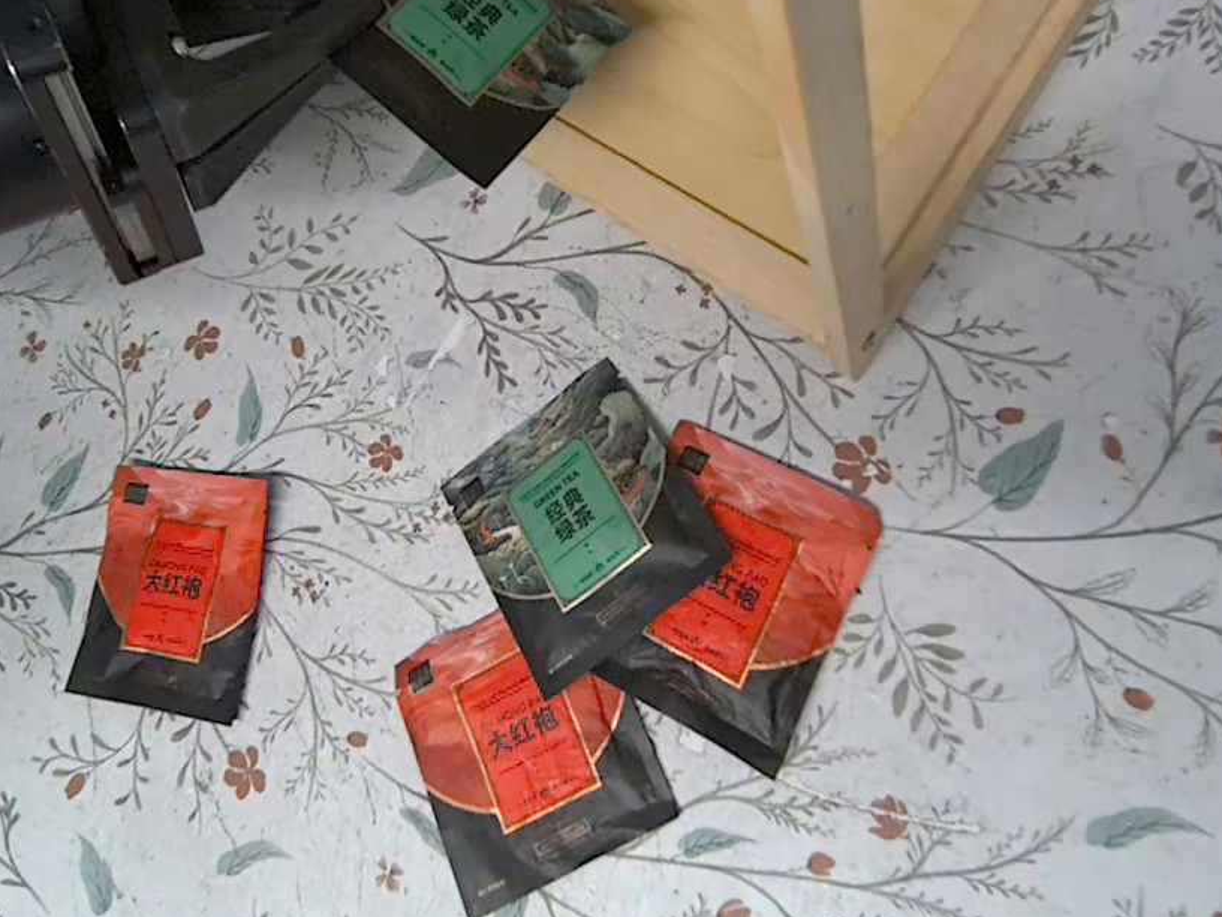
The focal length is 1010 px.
| width of the black foil green-label tea bag at (589, 534) | 0.077 meters |
| the black foil green-label tea bag at (589, 534) camera depth | 0.356 meters |
